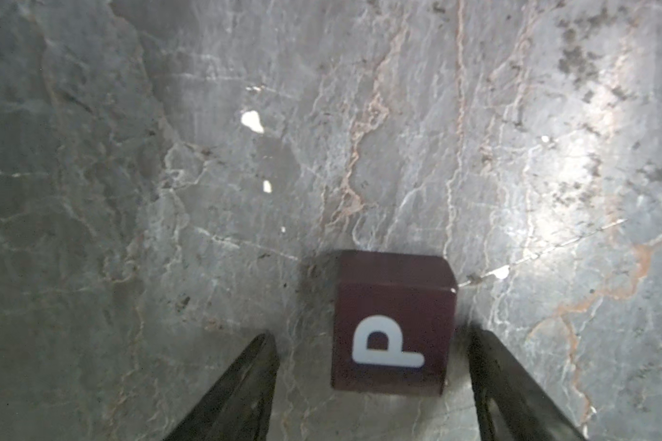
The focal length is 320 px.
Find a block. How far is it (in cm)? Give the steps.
Pixel: (396, 291)
Endpoints: (334, 319), (453, 327)
Size in the image = sqrt((453 - 334)^2 + (327 - 319)^2) = 119 px
Physical size ≈ 2.9 cm
Distance from the camera = focal length * physical size / size in the image = 320 * 2.9 / 119 = 7.8 cm
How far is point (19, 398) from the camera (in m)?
0.100
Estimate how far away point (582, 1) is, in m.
0.075
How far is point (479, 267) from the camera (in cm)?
9.0
